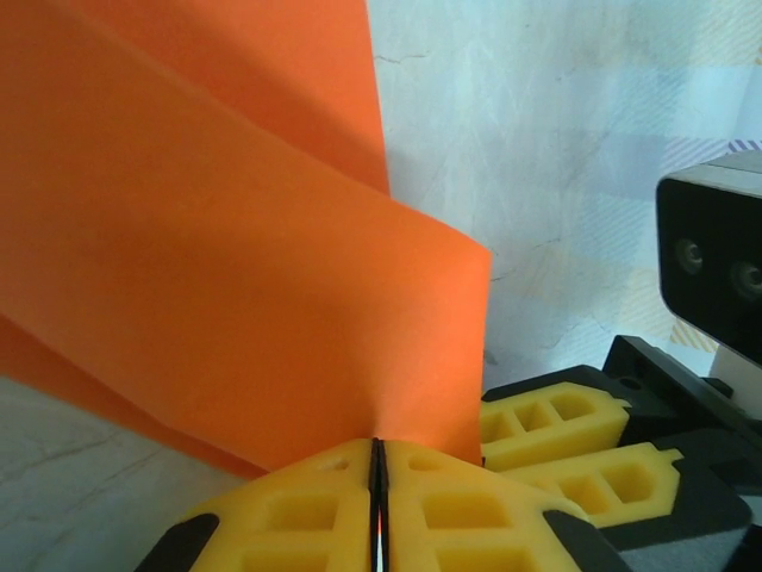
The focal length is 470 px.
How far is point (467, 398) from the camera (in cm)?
10.8
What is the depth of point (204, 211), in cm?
5.8
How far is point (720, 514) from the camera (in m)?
0.094
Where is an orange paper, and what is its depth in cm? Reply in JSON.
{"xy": [268, 309], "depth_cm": 6.8}
